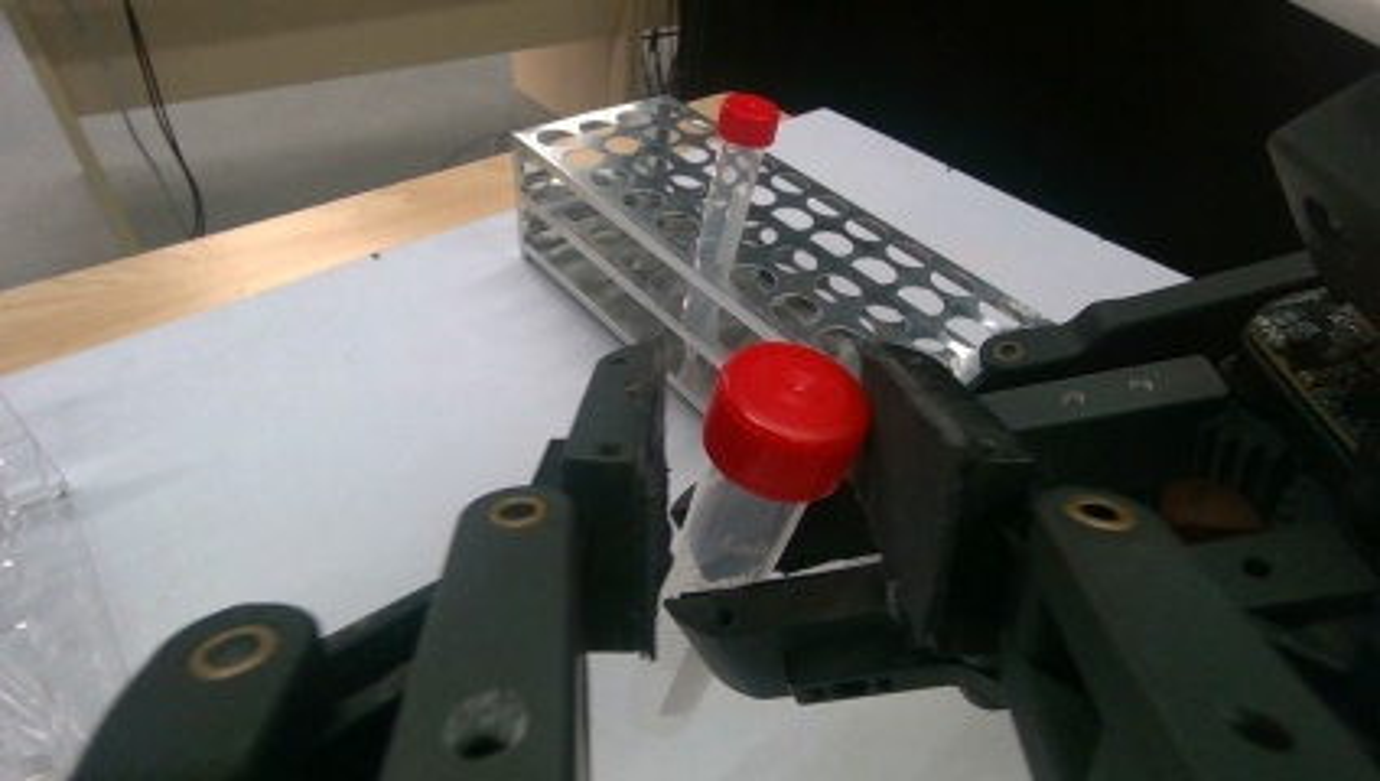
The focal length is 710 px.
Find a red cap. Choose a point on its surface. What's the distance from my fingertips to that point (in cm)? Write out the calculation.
Where the fingertips would meet: at (752, 403), depth ≈ 11.2 cm
Red cap: at (789, 405), depth ≈ 9.2 cm
Forward = object depth - fingertip depth = 9.2 - 11.2 = -2.0 cm
Right of the fingertips ≈ 0.3 cm
Down from the fingertips ≈ 0.0 cm
Distance = √(forward² + right² + down²) = √((-2.0)² + 0.3² + 0.0²) = 2.0 cm
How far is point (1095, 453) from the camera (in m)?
0.12
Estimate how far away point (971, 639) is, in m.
0.08
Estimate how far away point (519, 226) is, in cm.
38.2
